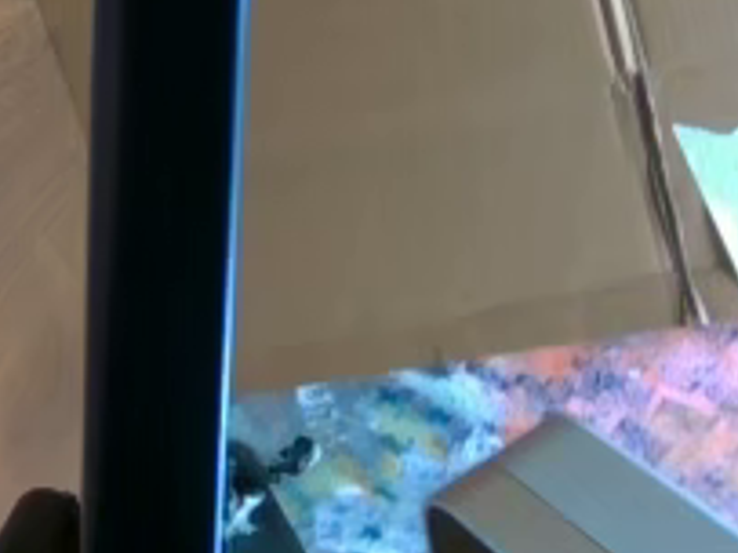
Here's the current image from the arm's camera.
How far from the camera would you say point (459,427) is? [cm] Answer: The depth is 113.0 cm.
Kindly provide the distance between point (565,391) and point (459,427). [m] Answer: I get 0.097 m.
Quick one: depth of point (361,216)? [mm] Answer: 1024 mm, roughly.
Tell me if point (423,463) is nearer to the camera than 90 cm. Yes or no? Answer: No.
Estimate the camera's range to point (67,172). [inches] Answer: Close to 36.9 in.
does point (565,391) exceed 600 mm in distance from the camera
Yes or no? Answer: Yes.
